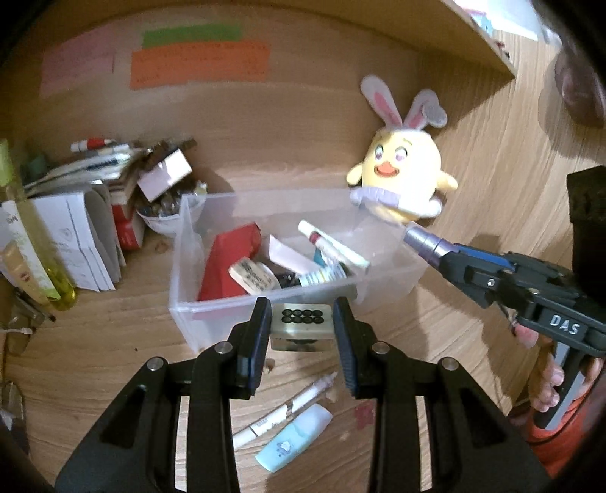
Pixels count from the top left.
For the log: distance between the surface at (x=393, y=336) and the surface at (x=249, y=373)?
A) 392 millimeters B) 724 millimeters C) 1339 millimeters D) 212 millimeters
D) 212 millimeters

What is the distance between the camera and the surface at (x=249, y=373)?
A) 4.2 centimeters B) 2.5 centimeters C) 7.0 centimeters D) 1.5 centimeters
C) 7.0 centimeters

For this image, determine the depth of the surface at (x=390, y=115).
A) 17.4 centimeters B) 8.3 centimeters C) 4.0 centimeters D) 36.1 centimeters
D) 36.1 centimeters

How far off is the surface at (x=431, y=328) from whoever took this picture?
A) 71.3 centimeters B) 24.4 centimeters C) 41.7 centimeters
B) 24.4 centimeters

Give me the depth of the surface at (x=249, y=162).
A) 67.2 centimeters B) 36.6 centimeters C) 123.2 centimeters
B) 36.6 centimeters

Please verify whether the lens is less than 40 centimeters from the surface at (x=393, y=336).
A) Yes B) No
A) Yes

